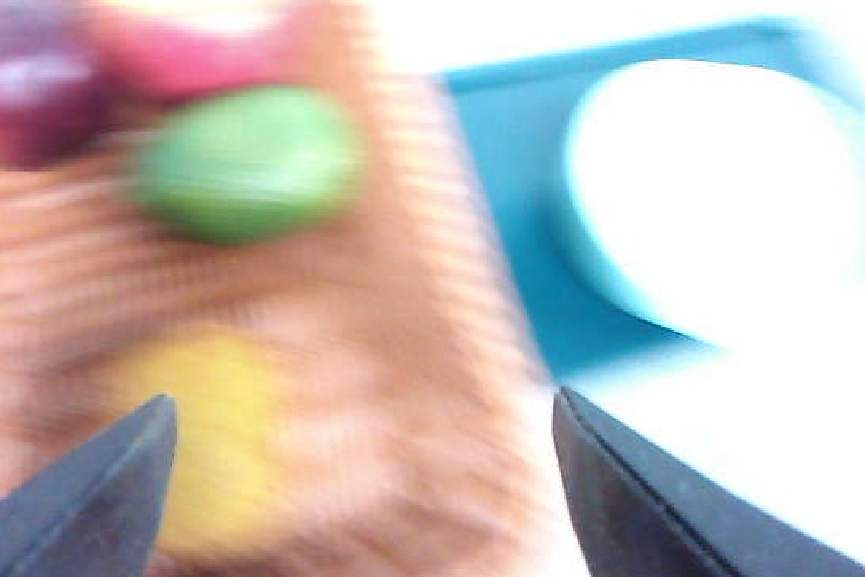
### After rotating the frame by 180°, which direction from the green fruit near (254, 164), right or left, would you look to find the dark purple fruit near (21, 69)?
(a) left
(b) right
b

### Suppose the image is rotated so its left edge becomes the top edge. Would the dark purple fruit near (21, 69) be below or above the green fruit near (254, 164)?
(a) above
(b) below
a

